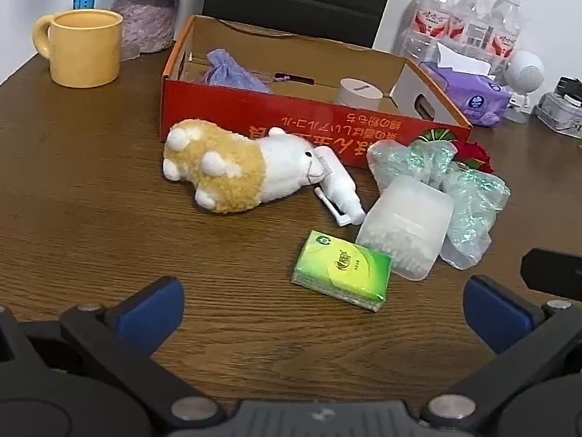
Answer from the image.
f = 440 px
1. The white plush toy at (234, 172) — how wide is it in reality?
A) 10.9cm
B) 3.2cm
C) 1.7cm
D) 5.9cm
D)
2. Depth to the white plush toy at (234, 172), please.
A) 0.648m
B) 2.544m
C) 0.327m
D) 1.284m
C)
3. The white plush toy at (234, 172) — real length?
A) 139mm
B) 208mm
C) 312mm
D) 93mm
A)
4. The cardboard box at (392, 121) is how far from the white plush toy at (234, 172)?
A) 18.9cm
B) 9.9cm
A)
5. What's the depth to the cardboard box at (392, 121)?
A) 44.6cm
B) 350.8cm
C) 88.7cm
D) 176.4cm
A)
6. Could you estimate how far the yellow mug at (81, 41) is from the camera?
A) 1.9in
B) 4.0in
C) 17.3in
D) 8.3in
C)
